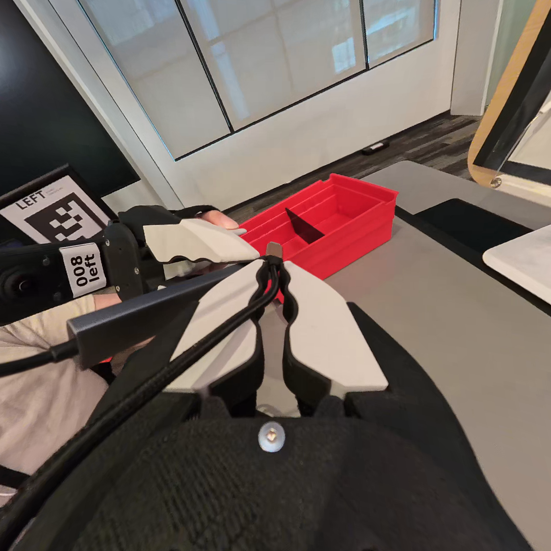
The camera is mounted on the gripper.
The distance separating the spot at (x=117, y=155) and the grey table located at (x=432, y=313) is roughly 147.2 cm.
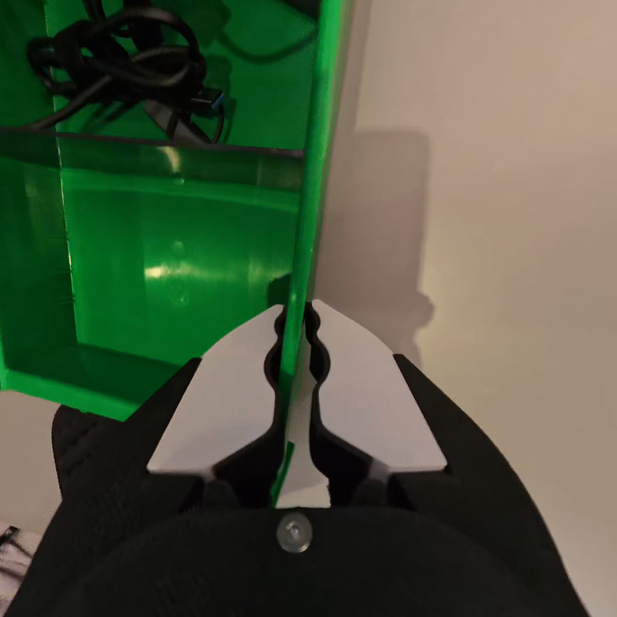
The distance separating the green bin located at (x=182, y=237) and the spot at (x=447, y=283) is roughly 16.5 cm.
